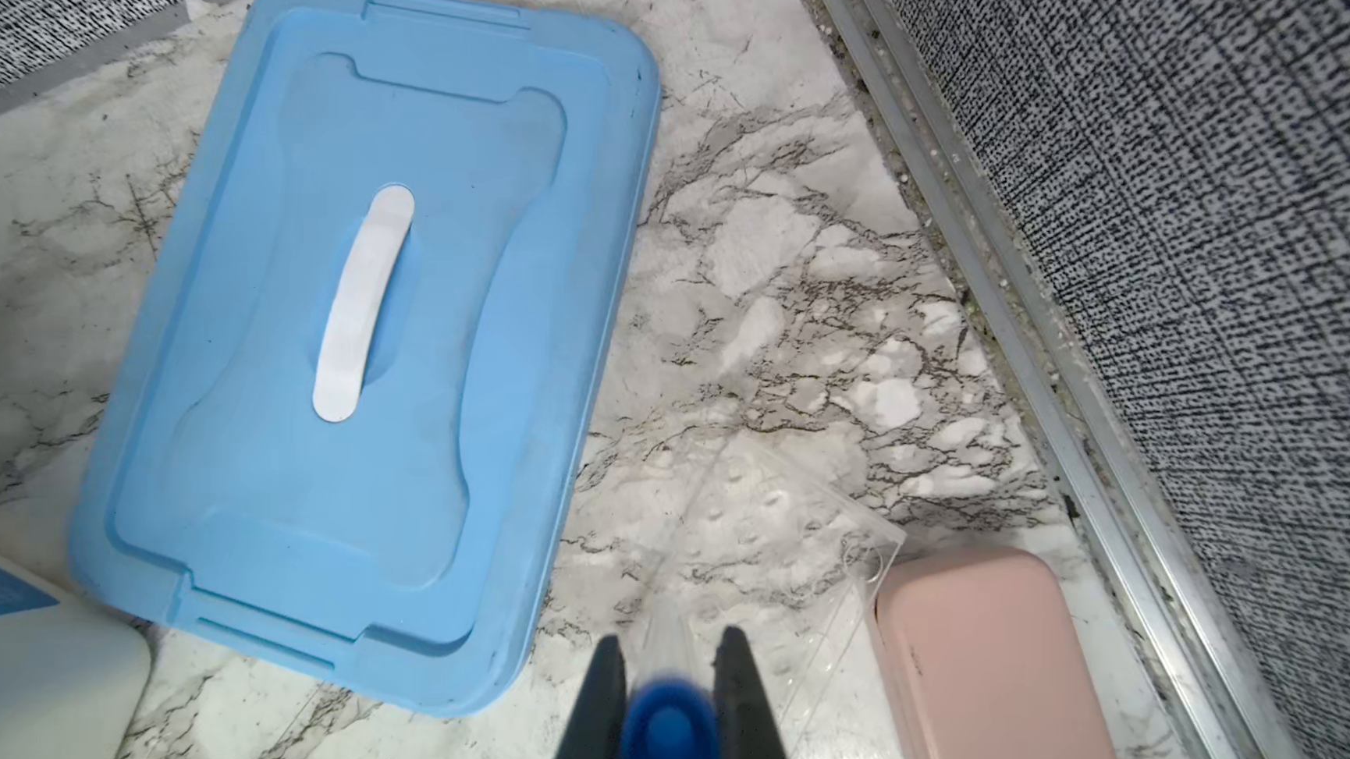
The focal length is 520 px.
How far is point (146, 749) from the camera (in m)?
0.254
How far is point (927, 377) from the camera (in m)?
0.246
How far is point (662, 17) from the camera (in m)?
0.286
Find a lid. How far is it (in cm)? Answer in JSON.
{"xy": [337, 453], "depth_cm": 25.2}
